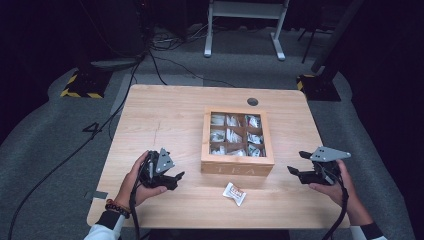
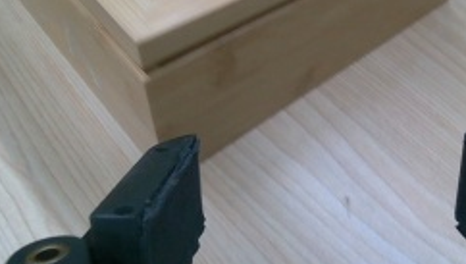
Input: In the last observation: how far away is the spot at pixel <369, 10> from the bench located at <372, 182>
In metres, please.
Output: 0.086
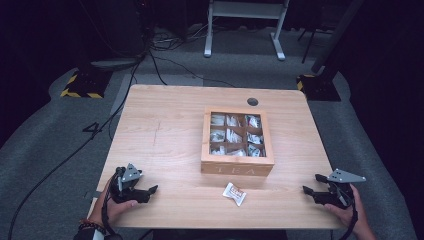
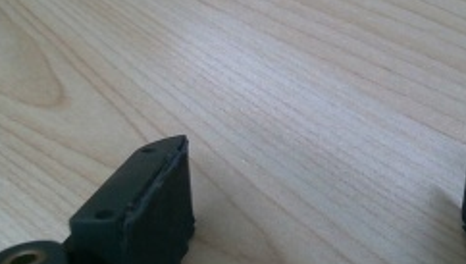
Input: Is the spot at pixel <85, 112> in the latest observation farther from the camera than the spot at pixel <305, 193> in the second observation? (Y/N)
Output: N
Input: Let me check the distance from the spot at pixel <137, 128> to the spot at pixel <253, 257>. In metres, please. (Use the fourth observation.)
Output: 0.049
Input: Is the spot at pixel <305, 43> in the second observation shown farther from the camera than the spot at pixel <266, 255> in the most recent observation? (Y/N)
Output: Y
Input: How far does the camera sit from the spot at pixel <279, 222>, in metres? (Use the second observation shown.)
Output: 0.187
